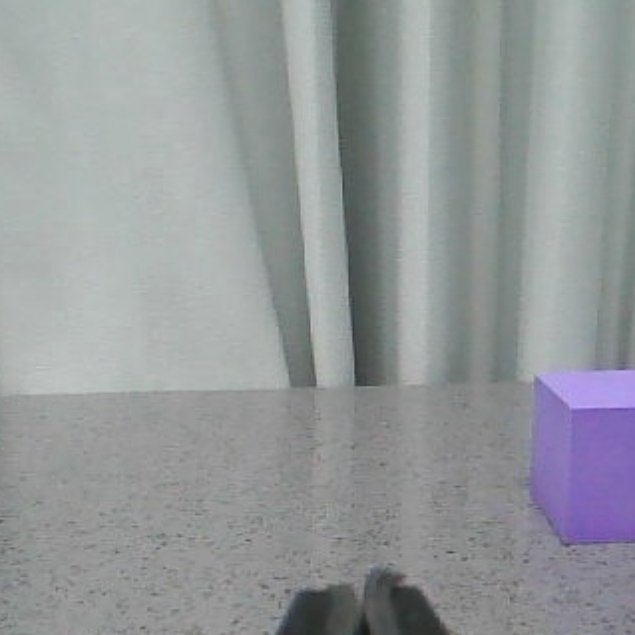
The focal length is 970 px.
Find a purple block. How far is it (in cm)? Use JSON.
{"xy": [622, 438], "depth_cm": 39.7}
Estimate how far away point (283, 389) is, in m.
0.668
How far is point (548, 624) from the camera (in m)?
0.346
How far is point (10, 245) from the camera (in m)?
0.635
